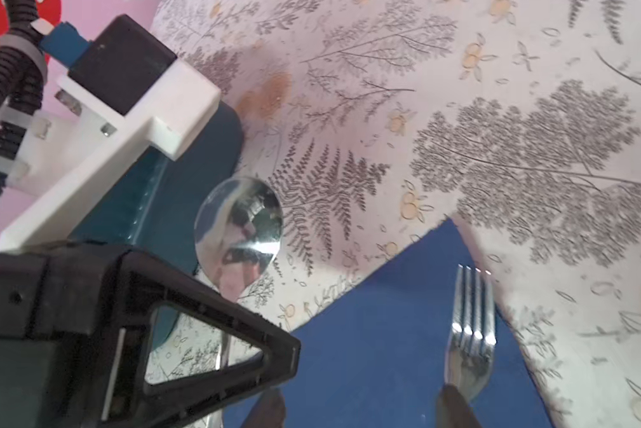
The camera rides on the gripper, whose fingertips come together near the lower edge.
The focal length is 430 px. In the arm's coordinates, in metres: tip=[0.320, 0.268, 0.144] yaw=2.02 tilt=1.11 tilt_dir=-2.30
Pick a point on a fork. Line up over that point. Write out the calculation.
Fork: pixel (470, 343)
Spot straight below the gripper: (535, 417)
Offset right in the picture ≈ -0.024 m
Offset up in the picture ≈ 0.031 m
Picture right, in the arm's axes = (cos(yaw), sin(yaw)) = (cos(2.02), sin(2.02)) = (-0.434, 0.901)
Picture up, in the arm's axes = (-sin(yaw), cos(yaw)) = (-0.901, -0.434)
Move = offset right × picture right + offset up × picture up = -0.024 × (-0.434, 0.901) + 0.031 × (-0.901, -0.434) = (-0.018, -0.035) m
Goal = tip + move = (0.320, 0.268) + (-0.018, -0.035) = (0.302, 0.233) m
Length of the move = √((-0.018)² + (-0.035)²) = 0.039 m
Already lined up (within 0.02 m)? 0.039 ≥ 0.02, so no
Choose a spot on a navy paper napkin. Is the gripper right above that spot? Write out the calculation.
Navy paper napkin: pixel (360, 393)
Spot straight below the gripper: (535, 417)
Offset right in the picture ≈ -0.093 m
Offset up in the picture ≈ 0.013 m
Picture right, in the arm's axes = (cos(yaw), sin(yaw)) = (cos(2.02), sin(2.02)) = (-0.434, 0.901)
Picture up, in the arm's axes = (-sin(yaw), cos(yaw)) = (-0.901, -0.434)
Move = offset right × picture right + offset up × picture up = -0.093 × (-0.434, 0.901) + 0.013 × (-0.901, -0.434) = (0.029, -0.089) m
Goal = tip + move = (0.320, 0.268) + (0.029, -0.089) = (0.349, 0.179) m
Length of the move = √(0.029² + (-0.089)²) = 0.094 m
Lined up (within 0.02 m)? 0.094 ≥ 0.02, so no
